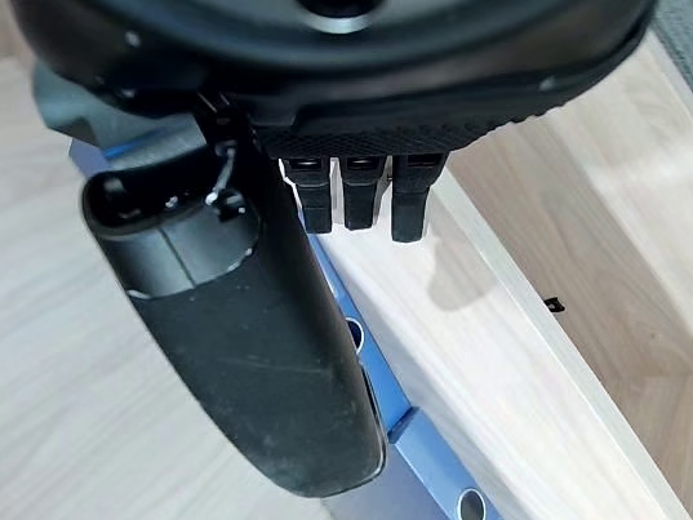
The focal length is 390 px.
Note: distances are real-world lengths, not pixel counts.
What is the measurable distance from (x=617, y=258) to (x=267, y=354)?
53.6 cm

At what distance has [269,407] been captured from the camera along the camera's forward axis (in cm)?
7.0

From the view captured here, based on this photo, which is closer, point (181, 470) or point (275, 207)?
point (275, 207)

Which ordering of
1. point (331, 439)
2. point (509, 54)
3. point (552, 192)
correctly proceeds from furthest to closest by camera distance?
point (552, 192), point (331, 439), point (509, 54)

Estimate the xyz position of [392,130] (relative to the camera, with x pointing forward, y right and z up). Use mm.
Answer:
(61, 7, 20)

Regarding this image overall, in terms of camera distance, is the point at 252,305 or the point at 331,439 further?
the point at 331,439

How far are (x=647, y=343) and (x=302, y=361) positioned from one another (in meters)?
0.600

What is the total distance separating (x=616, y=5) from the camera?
44mm

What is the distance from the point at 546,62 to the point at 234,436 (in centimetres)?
7.7

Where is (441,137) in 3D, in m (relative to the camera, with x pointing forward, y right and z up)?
(0.067, 0.016, 0.021)

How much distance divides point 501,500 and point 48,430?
1.198 feet

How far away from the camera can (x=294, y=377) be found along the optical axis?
0.069m

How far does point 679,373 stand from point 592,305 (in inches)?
5.51

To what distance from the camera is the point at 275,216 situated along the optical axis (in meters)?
0.060

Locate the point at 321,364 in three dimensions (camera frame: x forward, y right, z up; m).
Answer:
(0.070, -0.005, -0.019)

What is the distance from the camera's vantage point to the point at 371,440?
89 mm

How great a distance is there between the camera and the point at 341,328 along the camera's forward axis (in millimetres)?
77

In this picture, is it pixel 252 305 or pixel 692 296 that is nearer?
pixel 252 305

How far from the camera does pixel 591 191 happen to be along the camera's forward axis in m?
0.460

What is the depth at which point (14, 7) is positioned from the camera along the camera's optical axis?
44mm

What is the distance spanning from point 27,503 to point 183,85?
416 millimetres

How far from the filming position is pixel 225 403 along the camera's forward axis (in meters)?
0.067

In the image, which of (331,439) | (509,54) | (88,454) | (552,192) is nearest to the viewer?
(509,54)
